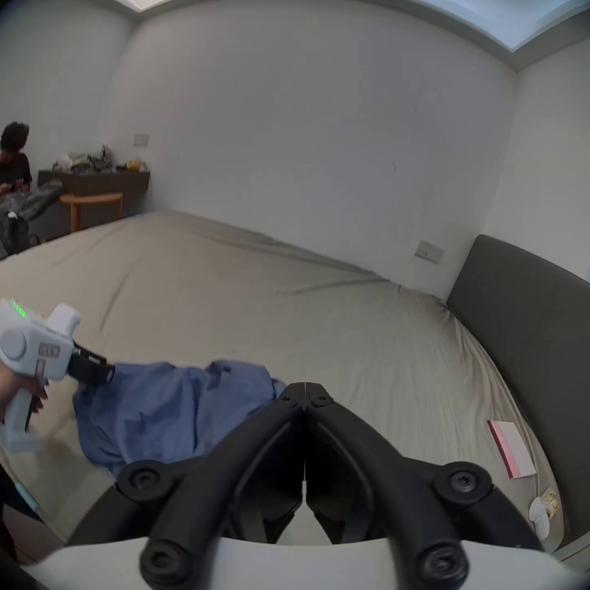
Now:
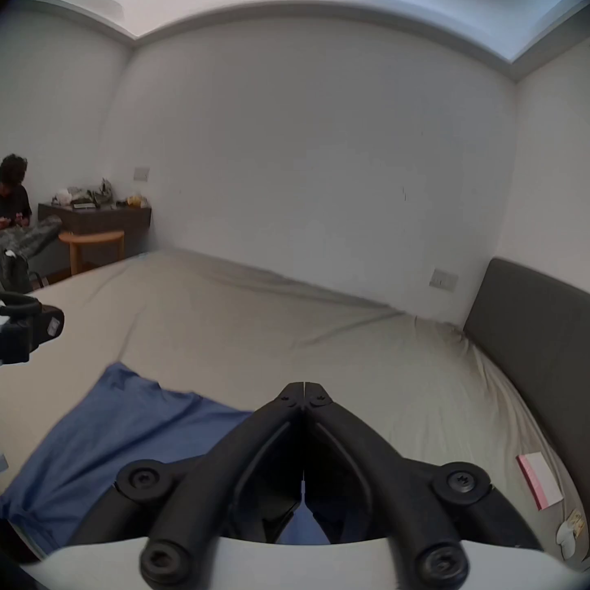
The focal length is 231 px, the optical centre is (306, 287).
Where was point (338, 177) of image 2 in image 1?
[331, 147]
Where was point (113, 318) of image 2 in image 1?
[110, 265]
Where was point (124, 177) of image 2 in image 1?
[124, 143]
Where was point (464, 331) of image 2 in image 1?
[447, 304]
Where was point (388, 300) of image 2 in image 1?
[374, 267]
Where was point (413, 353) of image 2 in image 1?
[392, 314]
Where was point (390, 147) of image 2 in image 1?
[384, 121]
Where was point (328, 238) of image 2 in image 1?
[319, 204]
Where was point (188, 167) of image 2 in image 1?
[187, 133]
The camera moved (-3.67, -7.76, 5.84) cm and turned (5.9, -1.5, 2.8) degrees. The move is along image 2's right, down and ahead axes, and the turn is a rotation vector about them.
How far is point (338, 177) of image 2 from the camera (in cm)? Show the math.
Same point in image 1: (331, 147)
Lens distortion: too large to triangulate
Depth ≈ 115.1 cm
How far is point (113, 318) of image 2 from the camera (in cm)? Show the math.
Same point in image 1: (110, 265)
Lens distortion: too large to triangulate
Depth ≈ 56.6 cm
